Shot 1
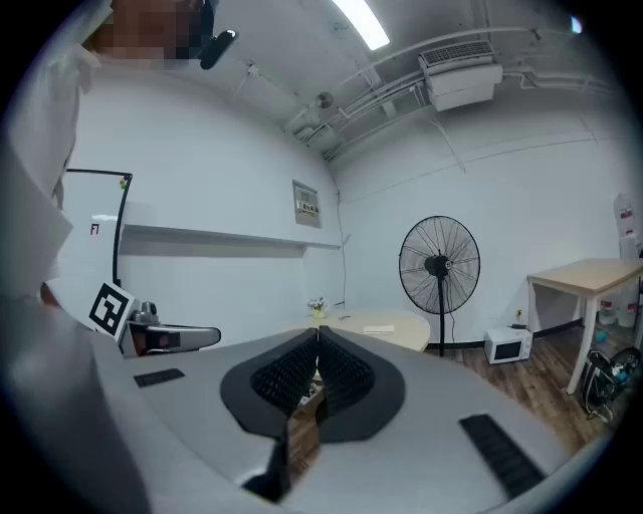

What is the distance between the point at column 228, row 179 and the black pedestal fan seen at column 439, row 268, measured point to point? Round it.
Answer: 2.0 m
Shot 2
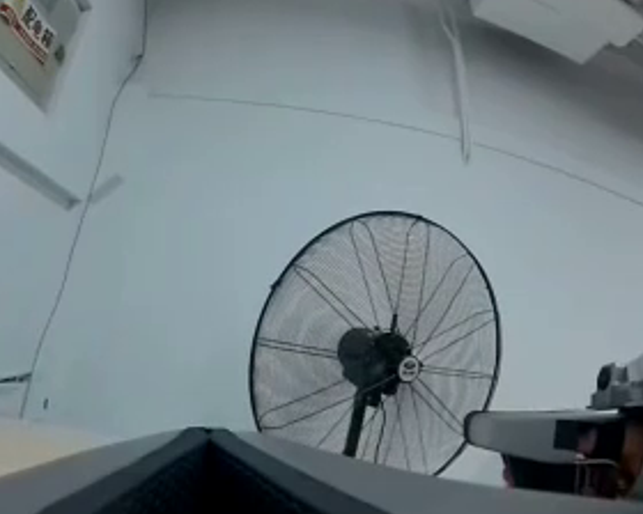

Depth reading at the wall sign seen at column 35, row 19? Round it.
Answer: 0.8 m
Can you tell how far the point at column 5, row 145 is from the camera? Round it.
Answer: 0.7 m
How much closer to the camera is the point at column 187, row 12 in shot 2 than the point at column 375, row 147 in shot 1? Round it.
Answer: 0.3 m
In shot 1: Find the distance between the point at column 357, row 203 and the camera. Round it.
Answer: 2.3 m
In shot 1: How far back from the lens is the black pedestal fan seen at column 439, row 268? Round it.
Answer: 1.1 m
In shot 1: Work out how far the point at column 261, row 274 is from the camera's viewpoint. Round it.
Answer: 1.4 m
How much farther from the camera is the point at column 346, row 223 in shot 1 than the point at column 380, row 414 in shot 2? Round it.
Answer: 1.4 m
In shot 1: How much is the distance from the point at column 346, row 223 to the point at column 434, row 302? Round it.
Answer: 1.7 m
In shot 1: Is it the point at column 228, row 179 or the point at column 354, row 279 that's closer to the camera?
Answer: the point at column 228, row 179
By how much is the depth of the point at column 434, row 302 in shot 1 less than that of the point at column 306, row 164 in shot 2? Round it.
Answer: 0.5 m
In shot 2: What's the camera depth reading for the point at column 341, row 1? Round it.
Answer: 1.9 m
